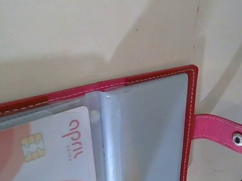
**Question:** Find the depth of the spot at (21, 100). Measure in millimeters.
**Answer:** From the viewpoint of this photo, the spot at (21, 100) is 97mm away.

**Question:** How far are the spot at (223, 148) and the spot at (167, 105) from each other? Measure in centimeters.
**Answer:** The spot at (167, 105) lies at a distance from the spot at (223, 148) of about 12.4cm.

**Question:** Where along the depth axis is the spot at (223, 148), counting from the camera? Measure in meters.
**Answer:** The spot at (223, 148) appears at a camera distance of 0.226m.

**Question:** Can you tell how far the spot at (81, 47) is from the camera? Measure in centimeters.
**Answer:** Measured from the camera, the spot at (81, 47) is 10.9cm away.

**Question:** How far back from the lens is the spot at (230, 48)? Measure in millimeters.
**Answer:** The distance from the camera to the spot at (230, 48) is 186mm.

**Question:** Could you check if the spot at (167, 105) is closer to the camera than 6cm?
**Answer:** no

